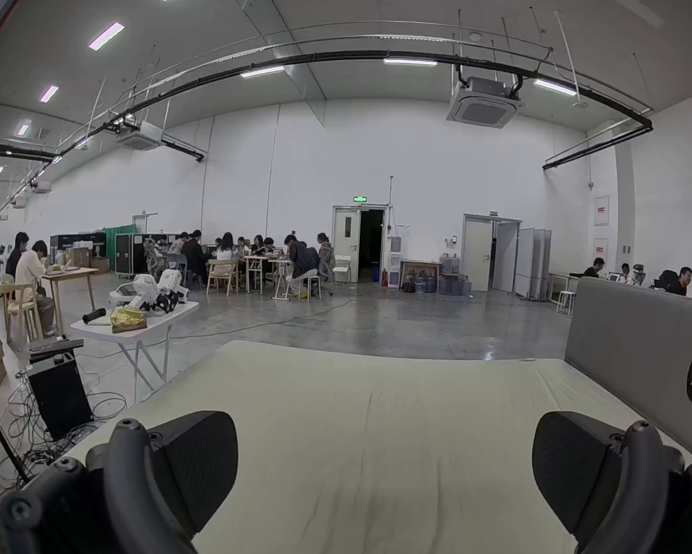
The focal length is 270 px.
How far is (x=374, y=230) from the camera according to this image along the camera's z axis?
23.923 ft

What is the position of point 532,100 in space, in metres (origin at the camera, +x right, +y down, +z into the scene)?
(4.590, -4.638, 4.841)

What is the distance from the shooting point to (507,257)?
660.7 centimetres

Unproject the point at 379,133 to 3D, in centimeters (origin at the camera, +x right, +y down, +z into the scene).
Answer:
(81.2, -385.2, 663.3)

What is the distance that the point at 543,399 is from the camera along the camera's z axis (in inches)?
32.98

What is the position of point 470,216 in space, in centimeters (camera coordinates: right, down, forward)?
(320.2, -160.9, 642.4)

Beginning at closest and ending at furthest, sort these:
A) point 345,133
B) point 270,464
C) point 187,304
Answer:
point 270,464 → point 187,304 → point 345,133

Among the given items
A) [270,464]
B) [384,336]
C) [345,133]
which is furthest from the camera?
[345,133]

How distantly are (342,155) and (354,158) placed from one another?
0.335 meters

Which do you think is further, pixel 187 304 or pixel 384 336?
pixel 384 336

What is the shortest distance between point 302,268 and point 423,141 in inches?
185.23

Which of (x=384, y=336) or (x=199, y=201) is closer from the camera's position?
(x=384, y=336)

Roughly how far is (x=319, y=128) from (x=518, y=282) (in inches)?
269.35

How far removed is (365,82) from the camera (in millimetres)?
5775

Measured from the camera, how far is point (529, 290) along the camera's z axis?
5.547 m

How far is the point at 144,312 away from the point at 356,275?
641.7 cm

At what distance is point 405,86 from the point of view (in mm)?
5718

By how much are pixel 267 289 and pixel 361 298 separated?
2135 mm

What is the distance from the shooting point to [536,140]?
5.748 meters

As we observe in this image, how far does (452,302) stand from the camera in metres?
5.249

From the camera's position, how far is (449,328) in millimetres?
3529

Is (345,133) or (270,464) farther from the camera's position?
(345,133)

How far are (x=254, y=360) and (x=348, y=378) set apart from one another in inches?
19.05
